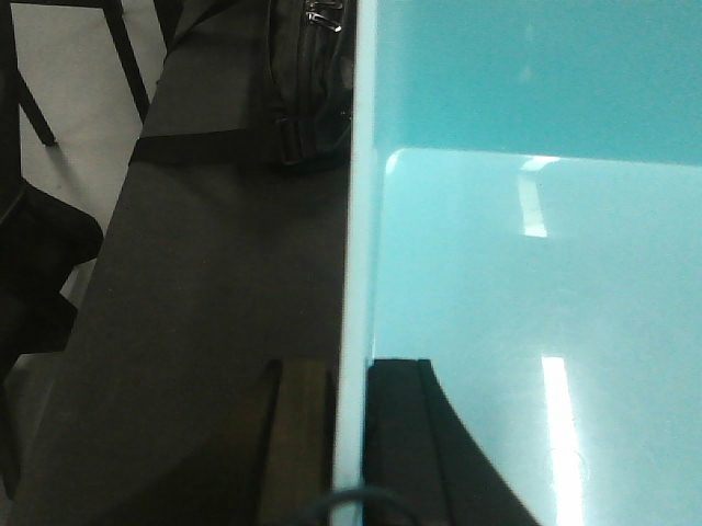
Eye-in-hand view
**Question:** What's the straight distance from the blue bin at pixel x=527, y=275 over to point x=61, y=471? (Unit: mm) Just the number.
**Answer:** 387

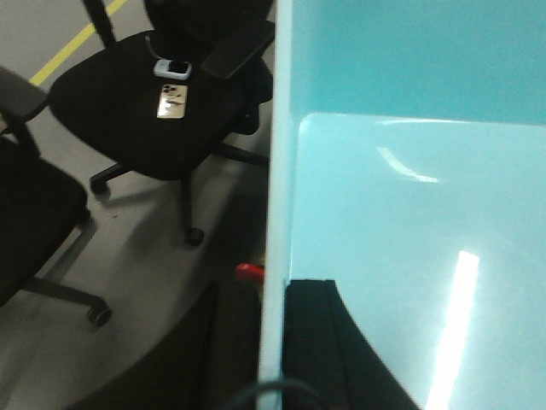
**Question:** What's the straight distance from point x=61, y=383 over to point x=350, y=174? (Unit: mm) Just the number.
**Answer:** 1263

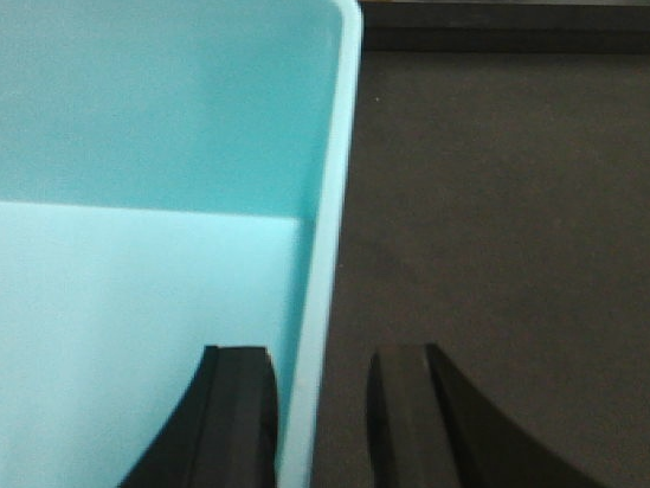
**Question:** What's the straight distance from point x=47, y=31 over to point x=368, y=318? (Unit: mm) Just the number.
**Answer:** 410

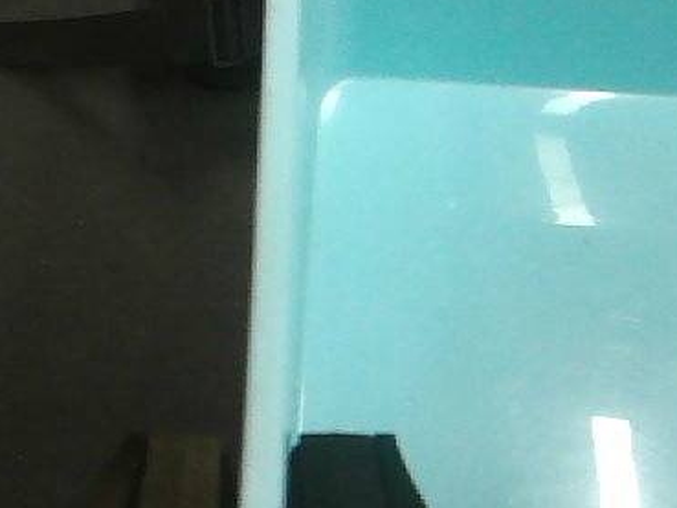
**Question:** What's the straight distance from point x=305, y=356 over to the blue bin at pixel x=556, y=382? (Unit: mm) Just the number.
**Answer:** 53

